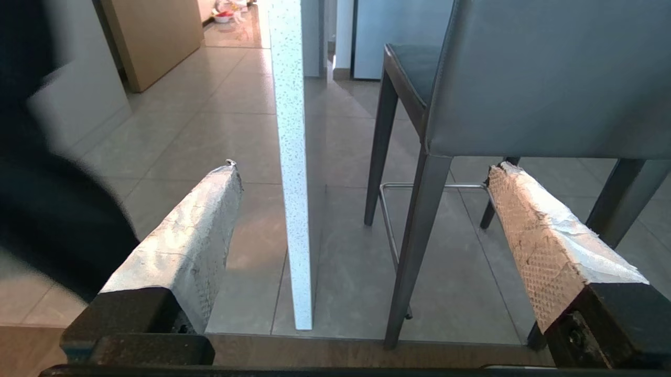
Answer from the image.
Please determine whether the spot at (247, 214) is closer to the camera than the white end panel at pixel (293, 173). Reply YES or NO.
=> NO
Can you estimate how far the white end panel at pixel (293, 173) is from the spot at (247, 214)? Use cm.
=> 65.8 cm
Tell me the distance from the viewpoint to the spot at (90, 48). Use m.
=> 1.384 m
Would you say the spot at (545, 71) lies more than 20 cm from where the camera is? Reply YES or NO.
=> YES
